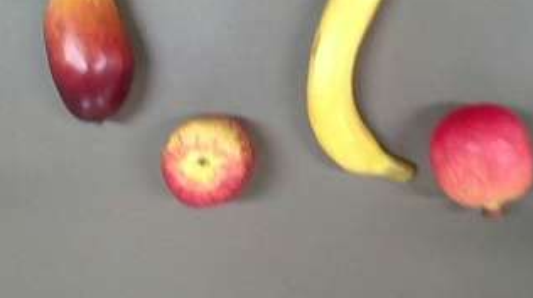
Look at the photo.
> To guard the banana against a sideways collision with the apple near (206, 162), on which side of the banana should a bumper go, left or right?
Left
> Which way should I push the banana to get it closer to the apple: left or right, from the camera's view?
Left
